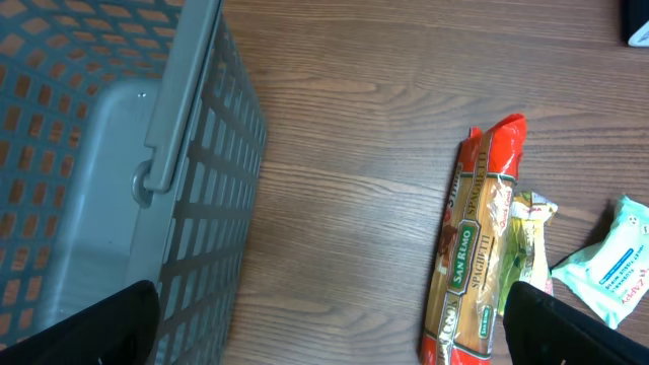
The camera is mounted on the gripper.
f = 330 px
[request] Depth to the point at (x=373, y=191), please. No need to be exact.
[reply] I'd say 41 centimeters.
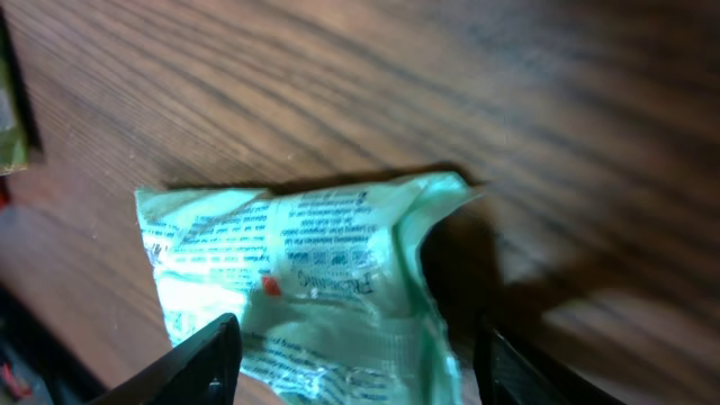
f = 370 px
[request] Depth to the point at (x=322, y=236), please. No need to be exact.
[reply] I'd say 9 centimeters.
